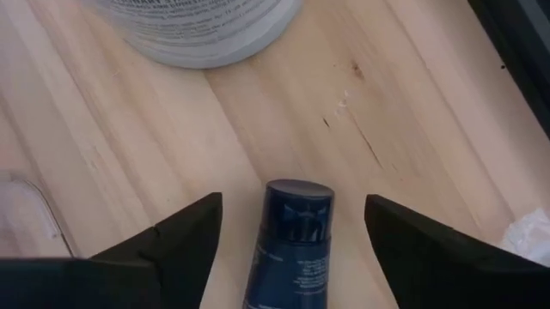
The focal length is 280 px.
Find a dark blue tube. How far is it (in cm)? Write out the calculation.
Position in the image: (291, 245)
Edges: (256, 243), (330, 248)
Apparent span = √((330 − 256)² + (248 − 243)²) = 74 px
Physical span ≈ 2.9 cm
Distance from the camera = focal length × physical span / apparent span = 280 × 2.9 / 74 = 11.0 cm
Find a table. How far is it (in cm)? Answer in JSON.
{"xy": [412, 102], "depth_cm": 13.1}
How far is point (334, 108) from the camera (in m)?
0.131
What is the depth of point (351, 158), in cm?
13.2
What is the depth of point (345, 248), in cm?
13.2
